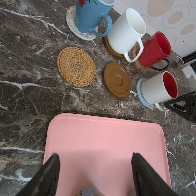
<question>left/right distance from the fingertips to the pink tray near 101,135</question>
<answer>0.018 meters right</answer>
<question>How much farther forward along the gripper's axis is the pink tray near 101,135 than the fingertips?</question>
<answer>0.146 meters</answer>
